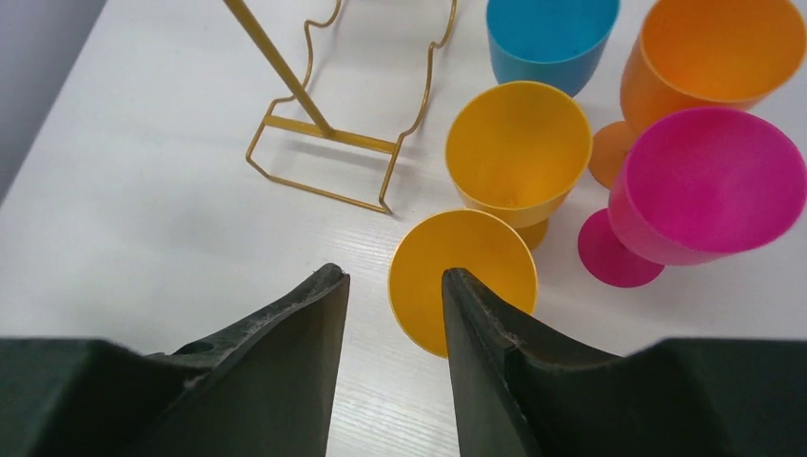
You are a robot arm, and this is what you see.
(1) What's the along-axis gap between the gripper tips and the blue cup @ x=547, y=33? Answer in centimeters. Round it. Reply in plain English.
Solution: Depth-wise, along the approach, the blue cup @ x=547, y=33 lies in front of the fingers by 22 cm.
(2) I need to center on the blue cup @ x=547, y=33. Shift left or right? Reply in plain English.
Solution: Measured against the claw, the blue cup @ x=547, y=33 lies right.
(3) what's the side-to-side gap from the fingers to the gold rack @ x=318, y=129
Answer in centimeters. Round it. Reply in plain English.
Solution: Seen from the wrist camera, the gold rack @ x=318, y=129 is offset from the fingertips by 8 cm to the left.
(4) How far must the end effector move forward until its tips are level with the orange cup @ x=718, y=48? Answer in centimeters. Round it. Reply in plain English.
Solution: Counting only the direction the gripper points, the orange cup @ x=718, y=48 is ahead of the jaw tips by 18 cm.
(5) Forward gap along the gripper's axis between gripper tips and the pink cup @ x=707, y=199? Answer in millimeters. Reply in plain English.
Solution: Ignoring sideways offset, the pink cup @ x=707, y=199 is ahead of the fingertips along the approach axis by 108 mm.
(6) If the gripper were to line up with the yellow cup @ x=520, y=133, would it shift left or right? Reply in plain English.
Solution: With respect to the fingers, the yellow cup @ x=520, y=133 is located on the right.
